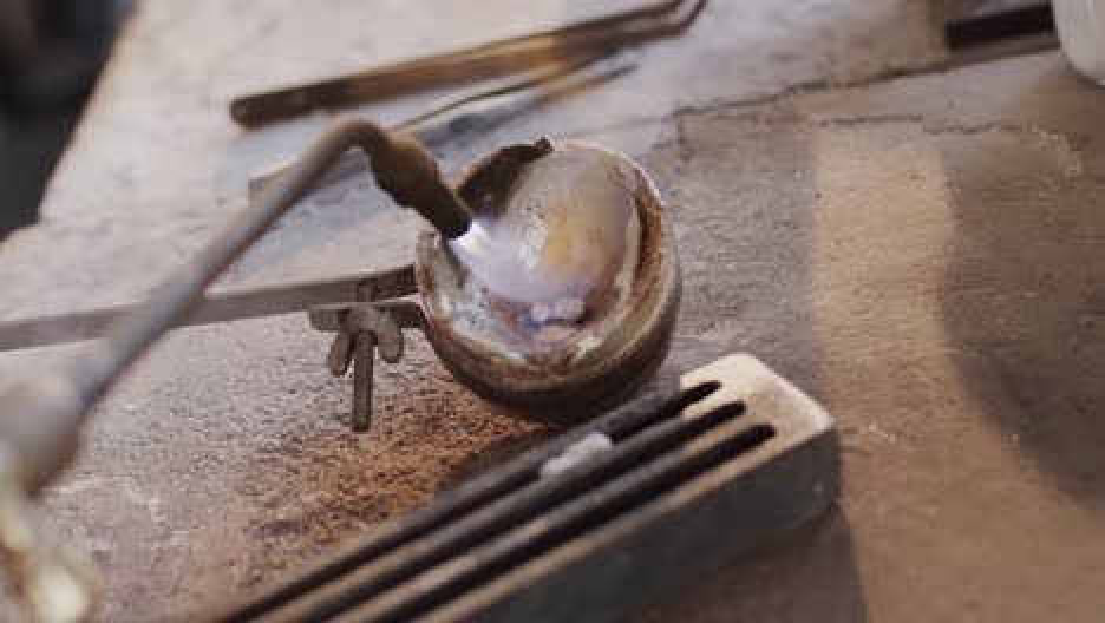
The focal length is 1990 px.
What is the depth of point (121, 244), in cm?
73.4
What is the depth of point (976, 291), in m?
0.593
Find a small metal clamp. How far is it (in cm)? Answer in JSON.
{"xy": [364, 343], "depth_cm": 56.9}
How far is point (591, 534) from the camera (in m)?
0.497
